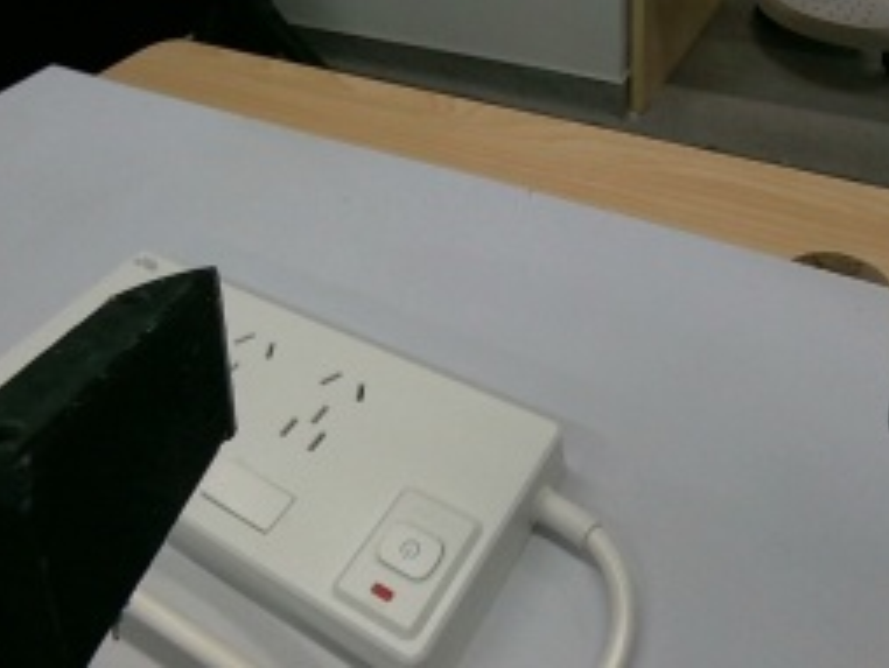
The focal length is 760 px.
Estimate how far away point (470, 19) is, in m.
1.589
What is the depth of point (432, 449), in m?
0.246
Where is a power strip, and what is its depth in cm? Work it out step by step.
Location: (358, 515)
Edges: (290, 621), (399, 359)
Size in pixels = sqrt((399 - 290)^2 + (621 - 359)^2) = 284 px
Physical size: about 9.0 cm
Depth = focal length * physical size / size in pixels = 760 * 9.0 / 284 = 24.1 cm
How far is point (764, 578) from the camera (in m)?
0.228
